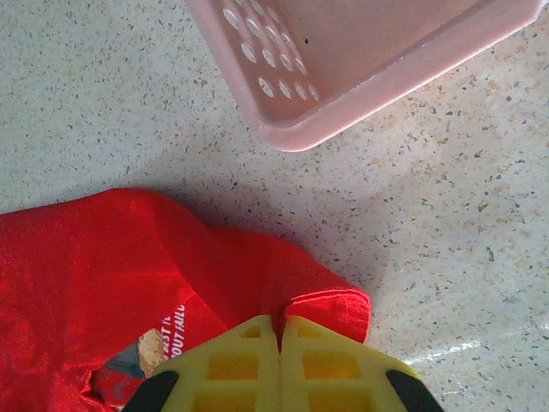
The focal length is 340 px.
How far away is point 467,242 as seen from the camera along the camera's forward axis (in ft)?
0.556

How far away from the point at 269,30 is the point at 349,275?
0.139 m

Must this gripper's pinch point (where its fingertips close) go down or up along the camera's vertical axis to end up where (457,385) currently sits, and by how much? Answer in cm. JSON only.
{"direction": "down", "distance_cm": 6.5}

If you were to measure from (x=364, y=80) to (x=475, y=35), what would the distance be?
0.029m

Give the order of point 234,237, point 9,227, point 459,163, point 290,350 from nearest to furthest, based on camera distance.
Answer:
point 290,350 → point 459,163 → point 234,237 → point 9,227

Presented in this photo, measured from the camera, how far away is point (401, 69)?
91 millimetres

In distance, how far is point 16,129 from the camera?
1.074 feet

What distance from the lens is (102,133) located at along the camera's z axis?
0.897ft

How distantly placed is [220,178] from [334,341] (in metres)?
0.171

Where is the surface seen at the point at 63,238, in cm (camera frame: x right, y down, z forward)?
(-19.9, 2.7, 31.1)

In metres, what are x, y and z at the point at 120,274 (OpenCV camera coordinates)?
(-0.130, 0.054, 0.280)

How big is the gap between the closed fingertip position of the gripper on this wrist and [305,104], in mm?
98

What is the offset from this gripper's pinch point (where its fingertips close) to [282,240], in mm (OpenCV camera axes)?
(3, -16, 111)

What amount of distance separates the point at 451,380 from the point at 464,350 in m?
0.021

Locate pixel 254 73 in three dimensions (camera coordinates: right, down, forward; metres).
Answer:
(-0.008, -0.050, 0.123)

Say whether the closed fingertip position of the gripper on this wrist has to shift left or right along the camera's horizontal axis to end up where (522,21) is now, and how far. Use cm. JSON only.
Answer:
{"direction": "right", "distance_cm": 5.6}

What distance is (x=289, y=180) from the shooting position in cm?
20.7

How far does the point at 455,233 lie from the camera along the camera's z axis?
0.171 m

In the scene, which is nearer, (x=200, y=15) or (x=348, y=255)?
(x=200, y=15)

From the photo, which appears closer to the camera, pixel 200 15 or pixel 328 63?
pixel 200 15

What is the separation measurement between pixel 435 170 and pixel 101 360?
1.112 feet

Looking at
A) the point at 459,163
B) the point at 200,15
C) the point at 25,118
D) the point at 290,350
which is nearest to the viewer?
the point at 290,350

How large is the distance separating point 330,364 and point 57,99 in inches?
12.79

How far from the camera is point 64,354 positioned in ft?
1.116

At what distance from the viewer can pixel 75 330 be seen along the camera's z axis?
0.326m

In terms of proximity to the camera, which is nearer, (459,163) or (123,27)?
(459,163)

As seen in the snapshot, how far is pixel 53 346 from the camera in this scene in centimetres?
34.6
